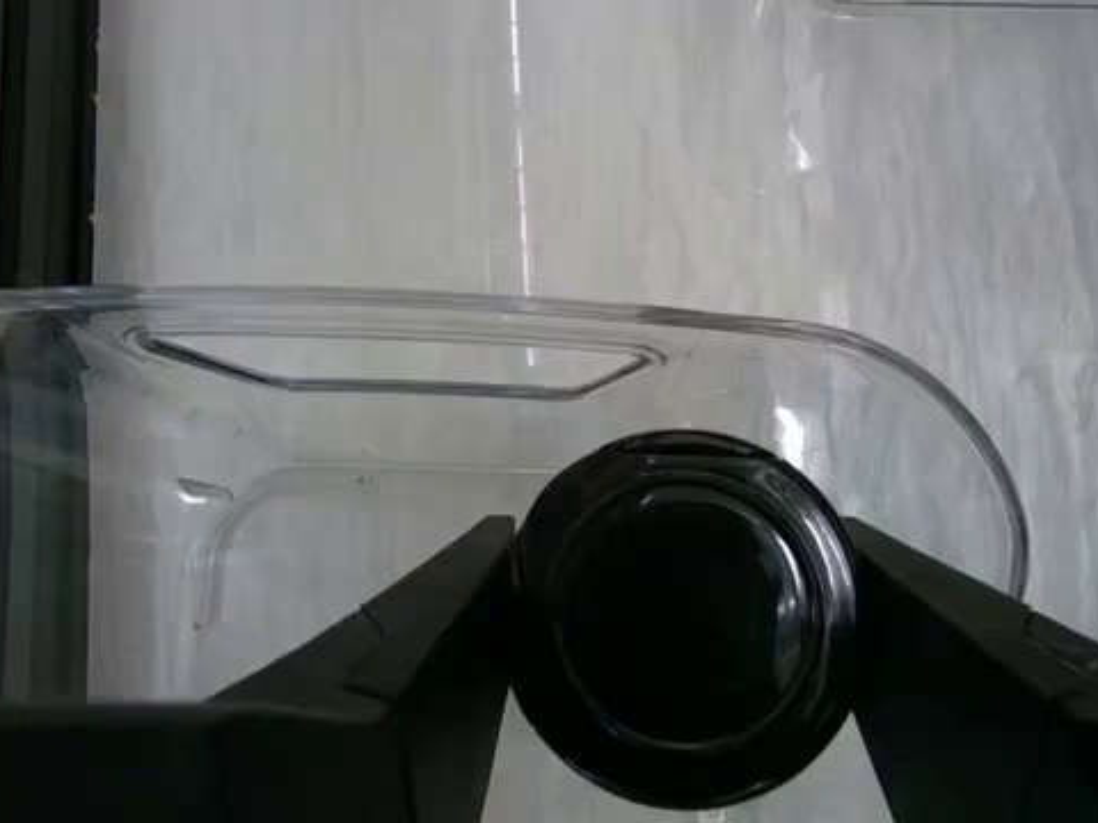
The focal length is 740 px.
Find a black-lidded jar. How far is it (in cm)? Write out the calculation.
Location: (685, 613)
Endpoints: (527, 619), (856, 619)
Size in pixels = 856 - 527 = 329 px
Physical size ≈ 3.9 cm
Distance from the camera = focal length * physical size / size in pixels = 740 * 3.9 / 329 = 8.8 cm
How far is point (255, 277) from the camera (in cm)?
20.9
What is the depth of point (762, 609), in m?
0.086
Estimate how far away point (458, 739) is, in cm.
7.6
